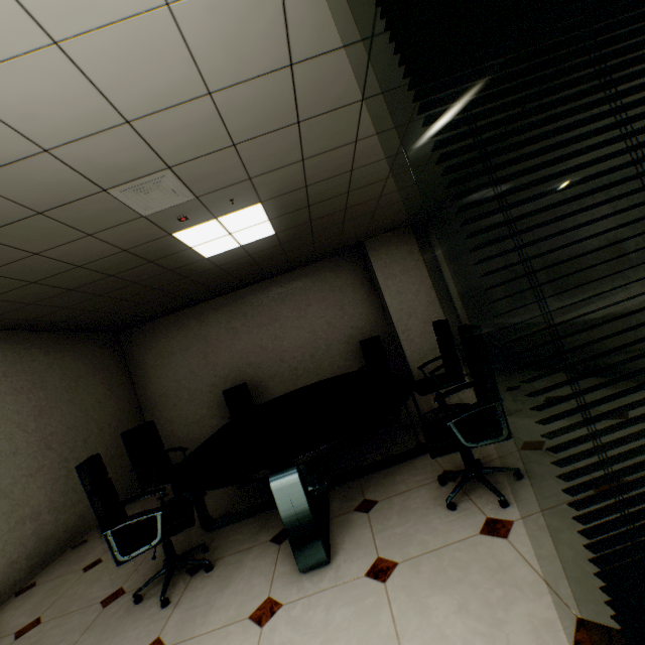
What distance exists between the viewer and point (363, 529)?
2.42m

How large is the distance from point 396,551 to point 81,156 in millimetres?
3178

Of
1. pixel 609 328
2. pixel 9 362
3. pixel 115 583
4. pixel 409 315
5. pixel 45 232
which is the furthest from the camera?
pixel 409 315

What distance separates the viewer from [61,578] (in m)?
3.38

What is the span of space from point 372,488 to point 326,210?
325 centimetres

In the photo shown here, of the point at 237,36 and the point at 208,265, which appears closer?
the point at 237,36

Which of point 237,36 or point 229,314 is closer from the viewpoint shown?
point 237,36

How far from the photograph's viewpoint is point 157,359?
670 cm

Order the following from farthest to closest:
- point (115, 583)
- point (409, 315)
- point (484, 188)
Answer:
point (409, 315) > point (115, 583) > point (484, 188)

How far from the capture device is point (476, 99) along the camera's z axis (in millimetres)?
854

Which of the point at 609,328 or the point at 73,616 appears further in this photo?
the point at 609,328

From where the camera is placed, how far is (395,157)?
11.3 ft

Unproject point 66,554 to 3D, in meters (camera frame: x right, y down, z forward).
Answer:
(-3.18, 2.88, 4.00)

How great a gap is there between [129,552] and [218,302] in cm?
493

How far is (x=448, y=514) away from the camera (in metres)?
2.25

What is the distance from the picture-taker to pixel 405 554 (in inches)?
79.5

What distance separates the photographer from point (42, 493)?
4.11 m

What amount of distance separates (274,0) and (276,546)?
11.4 ft

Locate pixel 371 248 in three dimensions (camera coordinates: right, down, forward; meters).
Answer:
(0.97, -1.46, 6.37)

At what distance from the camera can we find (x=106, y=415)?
5.63 m

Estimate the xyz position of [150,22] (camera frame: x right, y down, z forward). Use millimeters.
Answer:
(-754, -1316, 1415)

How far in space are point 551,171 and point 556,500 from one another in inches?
121

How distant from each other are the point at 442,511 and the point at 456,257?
15.4 ft
